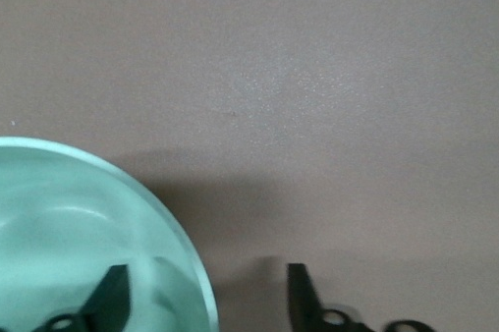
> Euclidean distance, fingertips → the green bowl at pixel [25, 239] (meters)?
0.079
